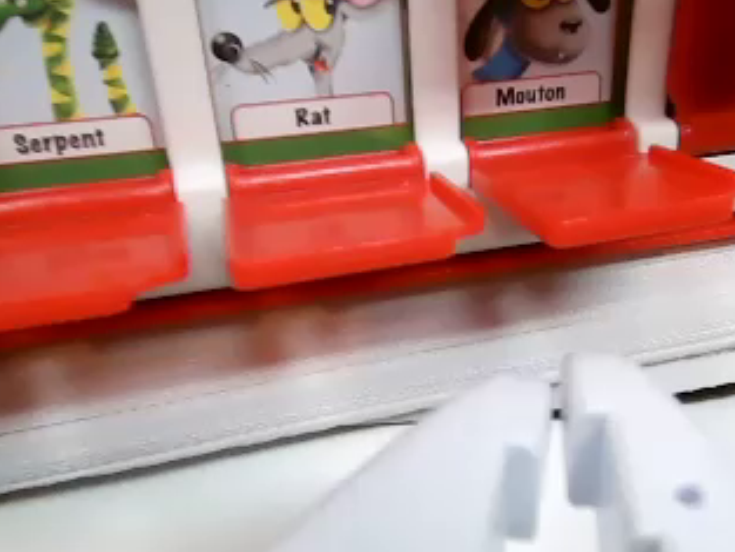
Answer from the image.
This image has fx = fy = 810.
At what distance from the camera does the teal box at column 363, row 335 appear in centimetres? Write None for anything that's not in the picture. None
Estimate the real-world distance between the surface at column 22, row 210 and the surface at column 38, row 351. Report lengths in centimetres. 2.2 centimetres.
